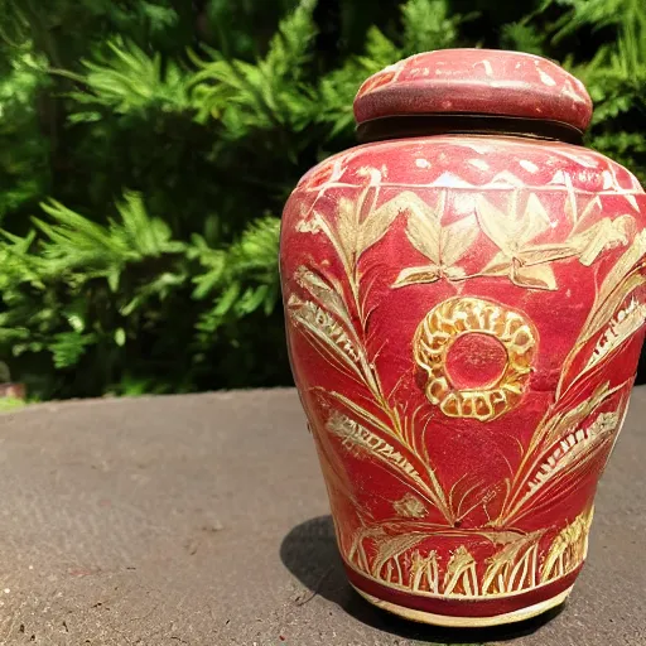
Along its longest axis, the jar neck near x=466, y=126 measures 10.8 centimetres.
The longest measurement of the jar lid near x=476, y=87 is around 10.7 centimetres.
